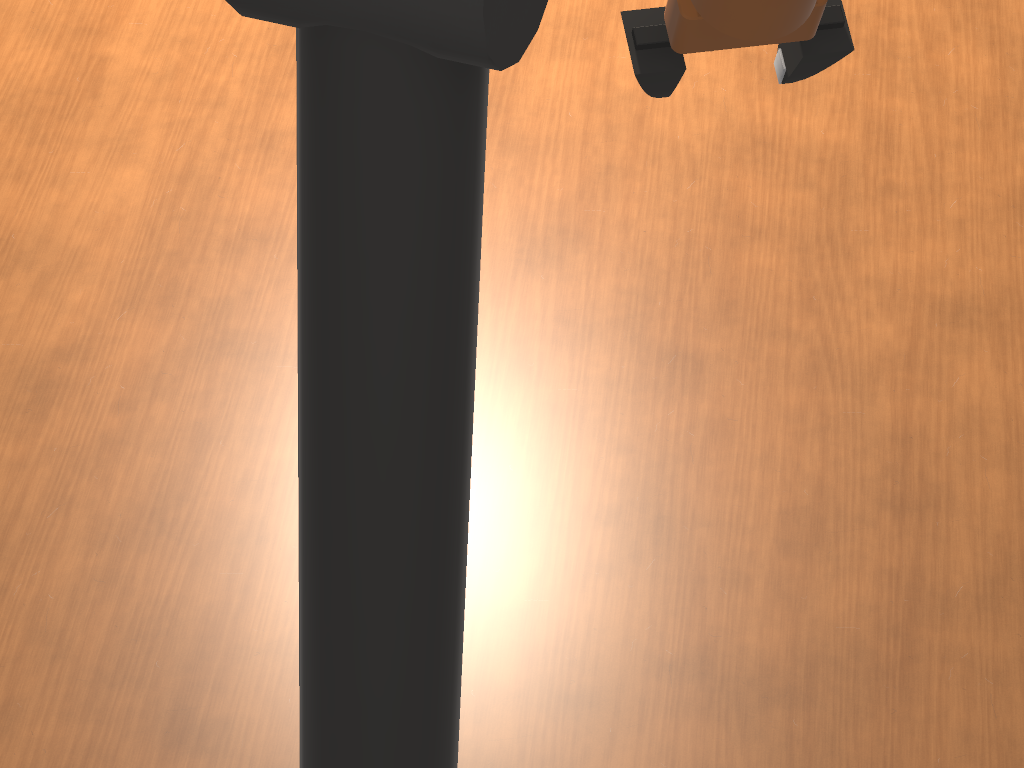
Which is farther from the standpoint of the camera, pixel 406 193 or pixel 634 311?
pixel 634 311

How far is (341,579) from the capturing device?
0.903m

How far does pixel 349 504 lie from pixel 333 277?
0.304ft

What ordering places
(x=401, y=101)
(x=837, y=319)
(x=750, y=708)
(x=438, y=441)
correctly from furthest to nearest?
(x=837, y=319) → (x=750, y=708) → (x=438, y=441) → (x=401, y=101)

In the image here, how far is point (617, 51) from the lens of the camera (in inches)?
74.93

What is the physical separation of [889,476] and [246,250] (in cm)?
47.1

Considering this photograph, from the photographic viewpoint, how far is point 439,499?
0.887 m

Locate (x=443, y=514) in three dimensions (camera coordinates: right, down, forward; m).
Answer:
(-0.024, 0.046, 0.893)

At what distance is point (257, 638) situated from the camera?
1476mm

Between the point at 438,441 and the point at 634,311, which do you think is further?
the point at 634,311

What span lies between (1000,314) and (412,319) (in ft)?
3.028

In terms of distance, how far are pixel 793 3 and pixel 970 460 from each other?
0.470m

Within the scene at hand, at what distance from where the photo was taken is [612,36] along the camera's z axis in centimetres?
191.8

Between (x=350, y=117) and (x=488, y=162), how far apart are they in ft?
3.334

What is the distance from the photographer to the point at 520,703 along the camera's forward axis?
56.68 inches

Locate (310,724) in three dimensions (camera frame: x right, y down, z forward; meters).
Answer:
(-0.077, 0.129, 0.959)

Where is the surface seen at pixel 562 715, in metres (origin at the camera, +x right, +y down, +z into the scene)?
(0.029, 0.188, 1.433)

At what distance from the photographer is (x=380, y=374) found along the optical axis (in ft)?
2.776

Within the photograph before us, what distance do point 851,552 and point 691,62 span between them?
50.7 centimetres

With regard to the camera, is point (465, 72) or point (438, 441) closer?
point (465, 72)

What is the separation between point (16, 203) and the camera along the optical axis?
5.809ft

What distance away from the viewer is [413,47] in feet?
2.541

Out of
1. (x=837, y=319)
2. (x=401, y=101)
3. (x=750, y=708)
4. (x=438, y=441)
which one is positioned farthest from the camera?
(x=837, y=319)
